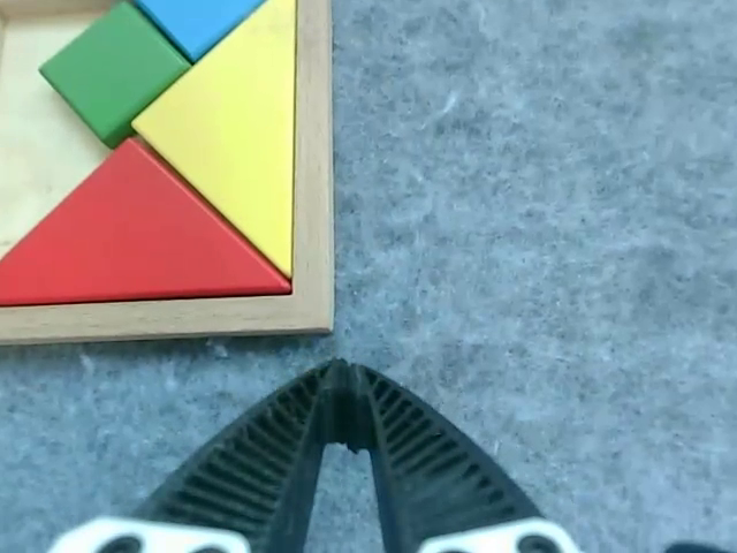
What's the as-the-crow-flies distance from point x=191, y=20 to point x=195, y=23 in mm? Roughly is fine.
2 mm

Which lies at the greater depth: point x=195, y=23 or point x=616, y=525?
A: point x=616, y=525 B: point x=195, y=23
B

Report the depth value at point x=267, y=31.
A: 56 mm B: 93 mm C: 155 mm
C

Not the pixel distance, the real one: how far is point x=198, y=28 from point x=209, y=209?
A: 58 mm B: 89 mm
A

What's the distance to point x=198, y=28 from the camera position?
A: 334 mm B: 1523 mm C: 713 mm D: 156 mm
D

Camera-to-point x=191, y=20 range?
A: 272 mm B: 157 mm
B

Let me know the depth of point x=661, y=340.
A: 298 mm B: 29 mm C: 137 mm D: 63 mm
C

